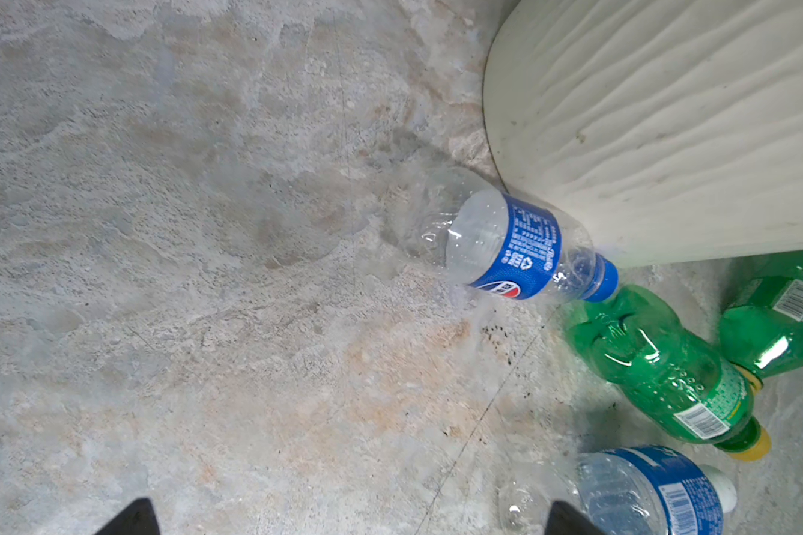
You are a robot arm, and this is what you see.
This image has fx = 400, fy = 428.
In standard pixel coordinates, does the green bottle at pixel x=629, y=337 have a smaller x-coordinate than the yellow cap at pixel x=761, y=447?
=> yes
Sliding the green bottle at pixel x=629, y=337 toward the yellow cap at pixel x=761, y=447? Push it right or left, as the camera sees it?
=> right
